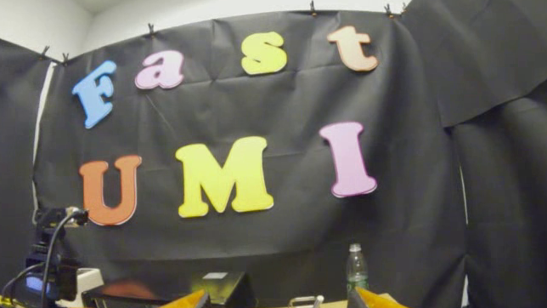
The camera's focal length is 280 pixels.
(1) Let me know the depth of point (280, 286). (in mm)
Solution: The depth is 823 millimeters.
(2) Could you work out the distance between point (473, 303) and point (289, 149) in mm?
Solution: 1002 millimeters or so.
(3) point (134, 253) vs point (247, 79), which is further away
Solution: I'd go with point (247, 79).
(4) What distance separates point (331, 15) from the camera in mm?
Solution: Somewhere near 1253 millimeters.
